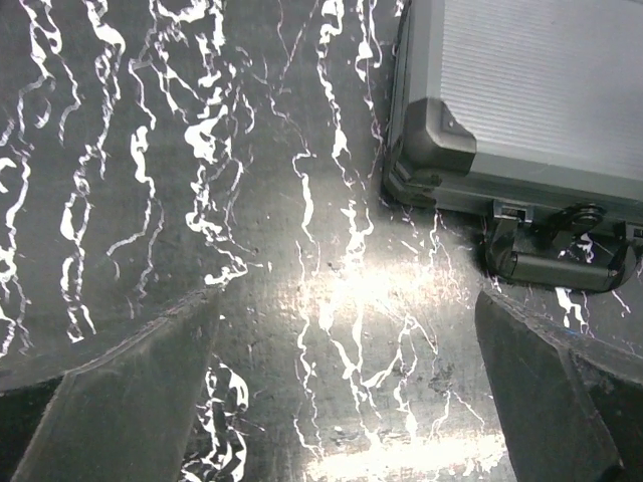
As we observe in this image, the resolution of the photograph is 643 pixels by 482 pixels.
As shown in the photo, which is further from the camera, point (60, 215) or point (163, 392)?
point (60, 215)

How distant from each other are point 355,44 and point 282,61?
77mm

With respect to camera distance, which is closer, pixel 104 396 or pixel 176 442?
pixel 104 396

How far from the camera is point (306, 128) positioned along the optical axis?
412mm

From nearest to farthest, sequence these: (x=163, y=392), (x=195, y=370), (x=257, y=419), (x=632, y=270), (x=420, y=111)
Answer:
(x=163, y=392)
(x=195, y=370)
(x=420, y=111)
(x=257, y=419)
(x=632, y=270)

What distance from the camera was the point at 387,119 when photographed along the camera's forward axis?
42.2 centimetres

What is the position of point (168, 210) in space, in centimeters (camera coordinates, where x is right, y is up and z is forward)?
(-13.0, 2.6, 38.1)

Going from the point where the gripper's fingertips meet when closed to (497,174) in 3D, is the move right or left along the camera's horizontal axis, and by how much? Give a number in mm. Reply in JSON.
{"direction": "right", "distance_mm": 122}

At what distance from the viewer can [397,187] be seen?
362 mm

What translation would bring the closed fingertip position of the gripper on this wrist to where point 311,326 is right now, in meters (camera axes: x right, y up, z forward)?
(-0.016, -0.052, 0.214)

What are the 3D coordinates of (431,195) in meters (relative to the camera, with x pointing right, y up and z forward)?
(0.094, 0.039, 0.363)

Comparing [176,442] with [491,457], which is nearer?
[176,442]

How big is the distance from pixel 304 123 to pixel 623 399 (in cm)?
37.9

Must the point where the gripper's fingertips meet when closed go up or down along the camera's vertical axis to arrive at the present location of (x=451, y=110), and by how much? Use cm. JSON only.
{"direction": "up", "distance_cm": 11.5}

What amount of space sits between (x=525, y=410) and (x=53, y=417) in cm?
10.4

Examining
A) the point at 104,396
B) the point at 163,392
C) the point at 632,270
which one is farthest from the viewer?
the point at 632,270

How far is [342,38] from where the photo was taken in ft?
1.456

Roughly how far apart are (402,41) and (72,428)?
41.5cm

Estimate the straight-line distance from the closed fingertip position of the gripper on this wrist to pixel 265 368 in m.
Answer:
0.224

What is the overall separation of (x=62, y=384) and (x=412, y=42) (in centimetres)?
34.1

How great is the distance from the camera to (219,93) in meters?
0.415

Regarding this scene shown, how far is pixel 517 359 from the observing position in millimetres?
110

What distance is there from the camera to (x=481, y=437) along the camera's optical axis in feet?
1.136

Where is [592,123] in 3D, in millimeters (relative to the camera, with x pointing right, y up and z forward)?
(211, 92, 322)

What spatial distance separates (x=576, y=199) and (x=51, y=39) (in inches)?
19.03

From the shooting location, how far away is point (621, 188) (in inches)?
12.32

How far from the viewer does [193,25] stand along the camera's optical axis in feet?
1.424
